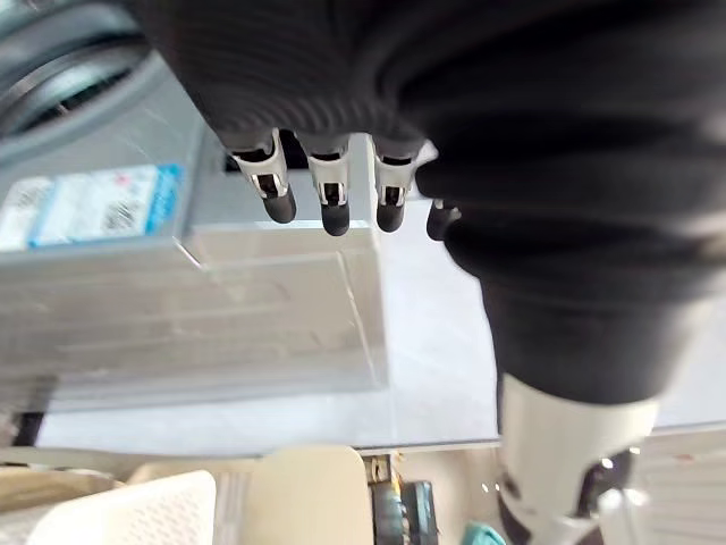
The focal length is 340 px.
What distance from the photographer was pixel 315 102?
0.191 ft

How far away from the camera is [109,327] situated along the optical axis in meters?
0.258

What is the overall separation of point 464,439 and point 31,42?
0.866 m

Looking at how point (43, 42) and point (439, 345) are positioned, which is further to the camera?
point (439, 345)

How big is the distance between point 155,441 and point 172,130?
25.00 inches

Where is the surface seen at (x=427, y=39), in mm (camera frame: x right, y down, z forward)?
(6, -27, 38)

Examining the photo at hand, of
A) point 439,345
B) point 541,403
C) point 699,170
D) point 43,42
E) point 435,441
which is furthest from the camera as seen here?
point 439,345

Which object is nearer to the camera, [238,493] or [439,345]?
[238,493]

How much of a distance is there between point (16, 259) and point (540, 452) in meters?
0.304

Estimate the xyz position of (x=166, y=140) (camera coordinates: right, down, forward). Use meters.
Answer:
(-0.151, -0.106, 0.249)

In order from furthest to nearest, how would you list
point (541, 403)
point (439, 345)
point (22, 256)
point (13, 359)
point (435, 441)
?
point (439, 345) > point (435, 441) > point (13, 359) > point (22, 256) > point (541, 403)

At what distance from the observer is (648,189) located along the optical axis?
0.131 feet

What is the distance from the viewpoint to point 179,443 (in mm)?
649

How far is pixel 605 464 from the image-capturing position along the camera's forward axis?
7.0 cm

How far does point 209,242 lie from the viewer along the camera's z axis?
0.203m

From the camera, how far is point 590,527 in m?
0.088

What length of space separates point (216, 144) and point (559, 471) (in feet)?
0.858

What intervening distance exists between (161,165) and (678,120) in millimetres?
277

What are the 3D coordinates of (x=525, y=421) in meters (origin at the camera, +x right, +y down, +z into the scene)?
(0.033, 0.029, 0.073)

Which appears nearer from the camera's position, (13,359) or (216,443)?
(13,359)

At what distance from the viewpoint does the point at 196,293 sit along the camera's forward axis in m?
0.223

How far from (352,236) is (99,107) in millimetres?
249

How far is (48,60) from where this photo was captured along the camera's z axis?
404mm
